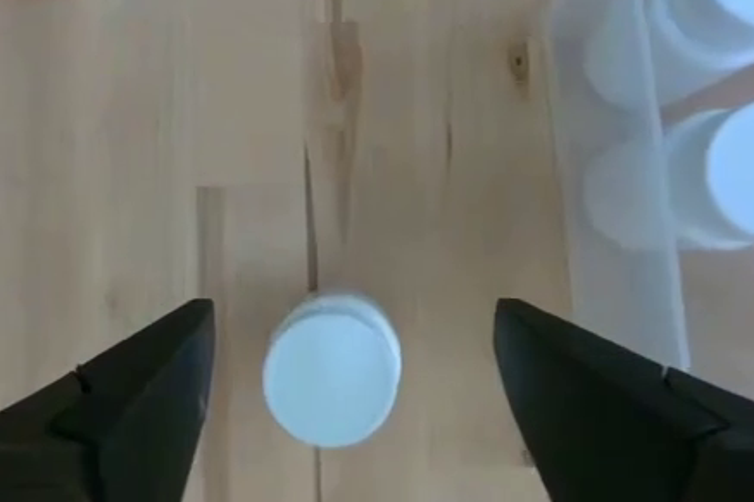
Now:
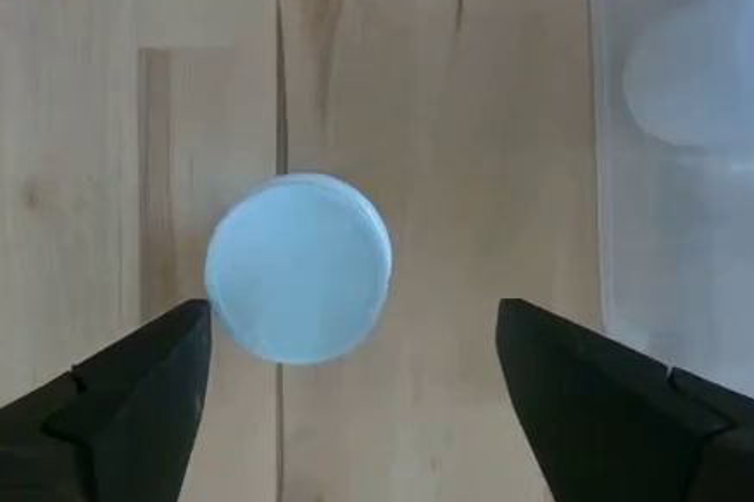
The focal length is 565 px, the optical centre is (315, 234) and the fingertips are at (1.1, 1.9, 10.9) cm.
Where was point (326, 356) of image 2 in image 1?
[354, 440]
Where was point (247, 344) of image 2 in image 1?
[289, 428]
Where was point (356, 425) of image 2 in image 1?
[381, 495]
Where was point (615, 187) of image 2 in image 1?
[583, 280]
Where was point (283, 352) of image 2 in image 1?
[321, 441]
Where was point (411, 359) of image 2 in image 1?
[425, 433]
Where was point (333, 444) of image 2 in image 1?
out of view
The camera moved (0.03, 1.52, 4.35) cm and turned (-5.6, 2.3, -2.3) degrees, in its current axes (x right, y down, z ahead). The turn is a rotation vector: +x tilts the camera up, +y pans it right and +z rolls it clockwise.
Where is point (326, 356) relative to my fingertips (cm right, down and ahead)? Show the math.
Same point in image 1: (354, 440)
Lens distortion: small, but the parallax is too slight for a reliable depth
Estimated depth ≈ 11.0 cm
Right of the camera = (x - centre x) × depth / focal length = (326 - 315) × 11.0 / 565 = 0.2 cm
Down from the camera = (y - centre y) × depth / focal length = (356 - 234) × 11.0 / 565 = 2.4 cm
From the fingertips = (right, down, depth) - fingertips = (0.2, 2.4, 11.0) - (1.1, 1.9, 10.9) = (-0.9, 0.5, 0.1) cm
Would the fingertips close on that exact spot? yes
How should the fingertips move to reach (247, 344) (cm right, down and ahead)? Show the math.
Same point in image 1: (289, 428)
Lens distortion: small, but the parallax is too slight for a reliable depth
Estimated depth ≈ 10.9 cm
Right of the camera = (x - centre x) × depth / focal length = (247 - 315) × 10.9 / 565 = -1.3 cm
Down from the camera = (y - centre y) × depth / focal length = (344 - 234) × 10.9 / 565 = 2.1 cm
From the fingertips = (right, down, depth) - fingertips = (-1.3, 2.1, 10.9) - (1.1, 1.9, 10.9) = (-2.4, 0.2, 0.0) cm
Would the fingertips close on that exact spot? maybe
